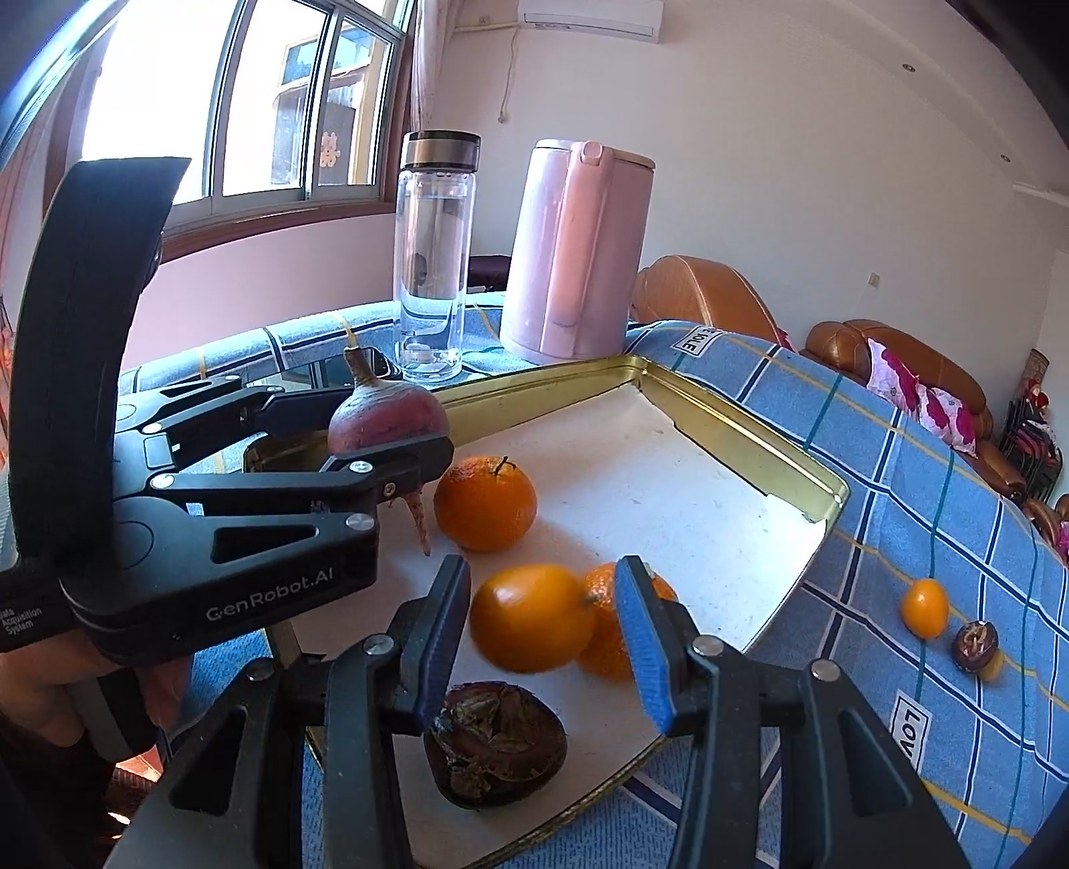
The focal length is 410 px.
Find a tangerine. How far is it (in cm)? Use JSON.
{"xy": [484, 501], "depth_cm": 17.9}
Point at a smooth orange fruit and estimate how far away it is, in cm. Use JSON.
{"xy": [530, 615], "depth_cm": 10.4}
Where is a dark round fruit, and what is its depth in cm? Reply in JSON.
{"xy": [497, 742], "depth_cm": 9.6}
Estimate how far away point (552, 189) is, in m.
0.313
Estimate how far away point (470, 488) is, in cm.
18.0
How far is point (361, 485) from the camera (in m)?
0.110
